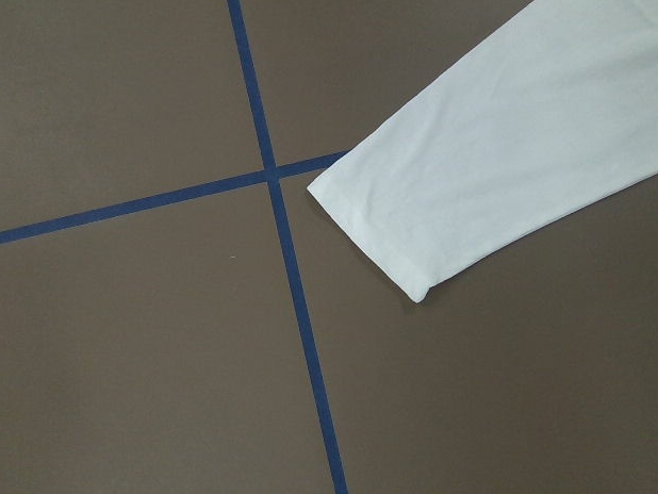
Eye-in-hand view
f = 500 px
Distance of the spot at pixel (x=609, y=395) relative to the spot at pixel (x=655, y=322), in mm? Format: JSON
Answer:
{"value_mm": 68}
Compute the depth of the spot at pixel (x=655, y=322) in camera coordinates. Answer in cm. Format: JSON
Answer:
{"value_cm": 38.3}
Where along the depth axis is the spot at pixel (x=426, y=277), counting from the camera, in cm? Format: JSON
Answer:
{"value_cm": 38.9}
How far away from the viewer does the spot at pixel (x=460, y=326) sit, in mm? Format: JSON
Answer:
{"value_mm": 391}
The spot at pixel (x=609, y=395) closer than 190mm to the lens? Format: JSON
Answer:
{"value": false}
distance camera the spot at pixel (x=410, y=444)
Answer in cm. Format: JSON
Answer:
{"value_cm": 38.8}
